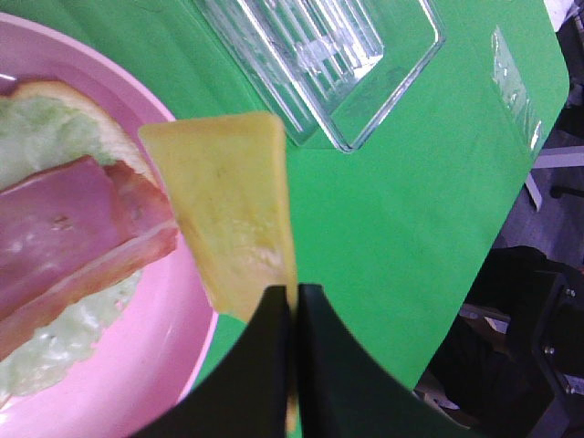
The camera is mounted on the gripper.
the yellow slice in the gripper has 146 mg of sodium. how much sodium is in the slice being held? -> it has 146 mg of sodium.
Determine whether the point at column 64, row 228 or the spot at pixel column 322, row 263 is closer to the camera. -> the point at column 64, row 228
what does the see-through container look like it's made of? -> clear plastic
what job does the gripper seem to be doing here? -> putting together a sandwich
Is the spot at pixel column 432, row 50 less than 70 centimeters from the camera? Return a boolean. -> true
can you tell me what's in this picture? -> a dark gripper holds a flat yellow slice over a green surface, next to a pink dish of layered food and a clear container.
